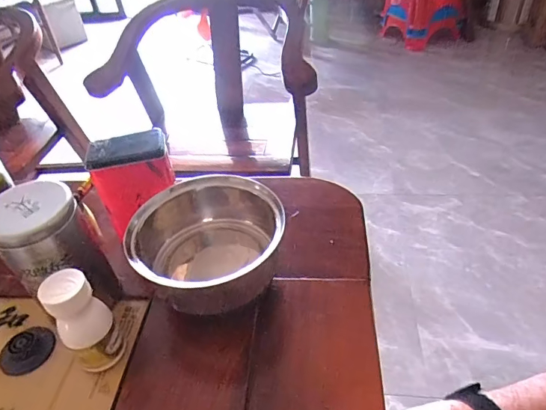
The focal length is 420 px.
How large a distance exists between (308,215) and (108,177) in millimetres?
256

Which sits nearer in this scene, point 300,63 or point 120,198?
point 120,198

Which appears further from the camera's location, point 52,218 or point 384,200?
point 384,200

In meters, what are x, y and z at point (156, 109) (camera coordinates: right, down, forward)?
(-0.393, -0.322, 1.420)

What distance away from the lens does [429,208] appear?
157.3 cm

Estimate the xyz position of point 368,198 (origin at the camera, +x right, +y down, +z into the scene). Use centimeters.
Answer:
(37.8, -2.5, 166.9)

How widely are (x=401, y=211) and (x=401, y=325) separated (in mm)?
469

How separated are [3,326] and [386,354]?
0.956m

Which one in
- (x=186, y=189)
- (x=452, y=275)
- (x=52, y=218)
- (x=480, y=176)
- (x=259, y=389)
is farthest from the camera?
(x=480, y=176)

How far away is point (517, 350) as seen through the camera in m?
1.150

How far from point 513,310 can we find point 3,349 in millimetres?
1289

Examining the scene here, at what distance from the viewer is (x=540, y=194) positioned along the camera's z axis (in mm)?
1666

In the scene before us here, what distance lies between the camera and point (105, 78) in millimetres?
1153

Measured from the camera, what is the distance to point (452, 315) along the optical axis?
124.5 cm

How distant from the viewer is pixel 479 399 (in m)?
0.340

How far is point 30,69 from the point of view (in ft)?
4.245

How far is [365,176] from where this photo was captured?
177.0cm

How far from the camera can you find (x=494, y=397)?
0.342 metres

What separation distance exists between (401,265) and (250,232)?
0.992 meters

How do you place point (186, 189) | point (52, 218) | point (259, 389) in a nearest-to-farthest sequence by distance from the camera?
point (52, 218), point (259, 389), point (186, 189)

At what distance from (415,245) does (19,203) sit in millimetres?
1283

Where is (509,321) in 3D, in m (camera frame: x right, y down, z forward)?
(0.691, 0.339, 1.227)

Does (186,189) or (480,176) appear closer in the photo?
(186,189)
